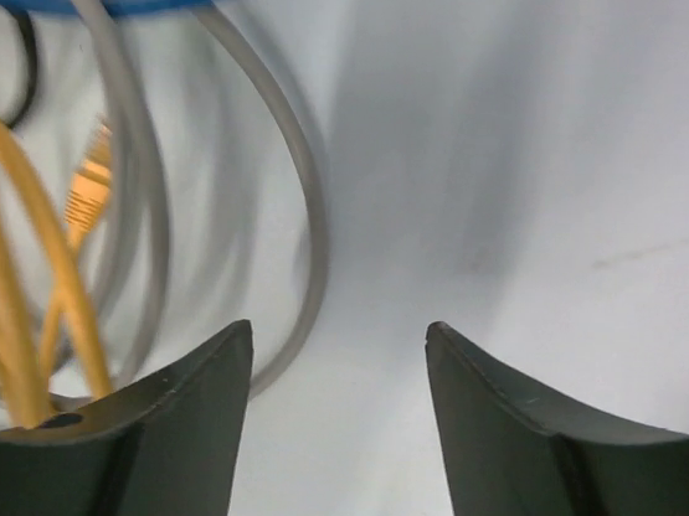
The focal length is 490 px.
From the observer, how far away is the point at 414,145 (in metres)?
0.158

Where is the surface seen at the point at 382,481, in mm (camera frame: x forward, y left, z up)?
(210, -17, -99)

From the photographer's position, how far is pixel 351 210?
0.558 ft

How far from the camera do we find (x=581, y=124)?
145mm

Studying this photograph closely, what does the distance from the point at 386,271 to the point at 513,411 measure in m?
0.099

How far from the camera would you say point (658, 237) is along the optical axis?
0.152m

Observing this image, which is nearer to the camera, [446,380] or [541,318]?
[446,380]

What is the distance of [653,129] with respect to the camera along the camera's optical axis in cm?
14.2

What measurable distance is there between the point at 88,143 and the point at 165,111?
36 mm

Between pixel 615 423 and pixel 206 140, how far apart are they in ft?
0.493

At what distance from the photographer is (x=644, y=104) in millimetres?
140

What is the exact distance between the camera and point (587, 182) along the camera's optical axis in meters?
0.151

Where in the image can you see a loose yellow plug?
[91, 184]

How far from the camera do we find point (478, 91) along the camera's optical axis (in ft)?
0.487

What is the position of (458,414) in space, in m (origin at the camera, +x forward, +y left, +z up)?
(0.107, -0.026, -0.035)

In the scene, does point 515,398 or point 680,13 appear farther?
point 680,13

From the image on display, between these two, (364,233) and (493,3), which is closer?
(493,3)

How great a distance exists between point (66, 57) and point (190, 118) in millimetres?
50
